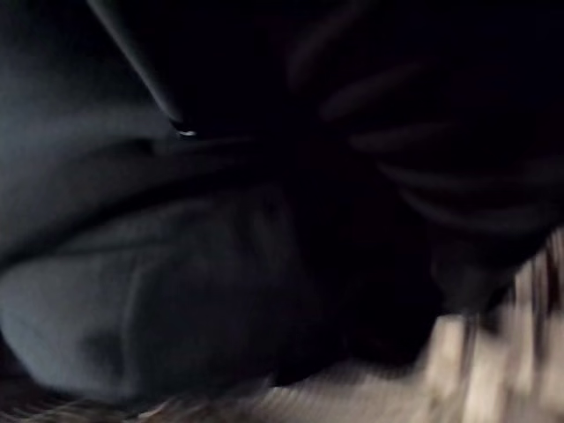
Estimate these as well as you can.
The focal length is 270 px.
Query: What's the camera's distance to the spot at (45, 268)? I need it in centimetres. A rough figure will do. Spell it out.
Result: eight centimetres
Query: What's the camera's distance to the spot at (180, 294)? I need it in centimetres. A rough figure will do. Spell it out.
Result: seven centimetres
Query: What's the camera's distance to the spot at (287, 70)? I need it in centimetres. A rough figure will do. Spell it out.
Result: six centimetres
